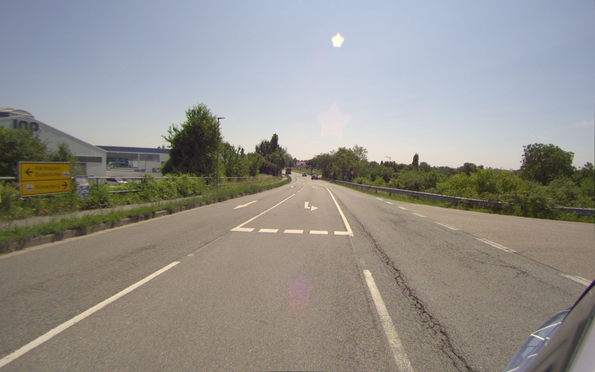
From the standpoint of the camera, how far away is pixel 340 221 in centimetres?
1015

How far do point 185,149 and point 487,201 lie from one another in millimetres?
20937

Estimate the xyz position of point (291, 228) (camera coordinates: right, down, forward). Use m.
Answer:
(-0.07, 1.25, 8.68)

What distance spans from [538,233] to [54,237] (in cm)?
1262

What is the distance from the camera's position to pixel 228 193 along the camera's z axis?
19541 millimetres

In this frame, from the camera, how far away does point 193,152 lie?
25451mm

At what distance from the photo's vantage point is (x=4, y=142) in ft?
66.2

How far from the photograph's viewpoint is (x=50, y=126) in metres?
46.0

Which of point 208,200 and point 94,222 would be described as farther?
point 208,200

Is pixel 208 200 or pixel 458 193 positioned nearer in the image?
pixel 208 200

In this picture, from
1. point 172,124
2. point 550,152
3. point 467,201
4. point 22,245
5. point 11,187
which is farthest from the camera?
point 550,152

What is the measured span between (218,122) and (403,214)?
59.0 ft

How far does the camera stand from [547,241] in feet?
25.3

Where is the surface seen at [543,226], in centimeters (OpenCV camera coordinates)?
(838, 141, 1031)

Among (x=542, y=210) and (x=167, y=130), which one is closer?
(x=542, y=210)

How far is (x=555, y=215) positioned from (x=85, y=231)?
17.1 metres

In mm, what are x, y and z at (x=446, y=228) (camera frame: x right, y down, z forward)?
(4696, 1341, 9441)

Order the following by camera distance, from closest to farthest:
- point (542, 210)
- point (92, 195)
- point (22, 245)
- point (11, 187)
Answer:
point (22, 245)
point (11, 187)
point (92, 195)
point (542, 210)

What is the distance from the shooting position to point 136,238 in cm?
712

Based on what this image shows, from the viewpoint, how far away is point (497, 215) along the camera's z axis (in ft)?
43.8

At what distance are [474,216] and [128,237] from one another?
503 inches

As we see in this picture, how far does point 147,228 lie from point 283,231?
3741mm

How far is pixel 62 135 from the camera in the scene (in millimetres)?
48062
